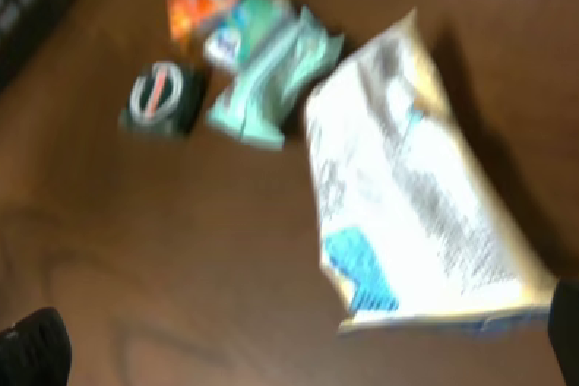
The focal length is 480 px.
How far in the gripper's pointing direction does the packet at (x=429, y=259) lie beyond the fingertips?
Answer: That'd be 13.9 cm.
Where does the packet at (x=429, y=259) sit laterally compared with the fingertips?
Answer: Looks like 7.3 cm right.
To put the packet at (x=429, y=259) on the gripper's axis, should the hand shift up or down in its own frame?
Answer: Move the gripper down.
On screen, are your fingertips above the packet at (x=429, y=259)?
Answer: No.
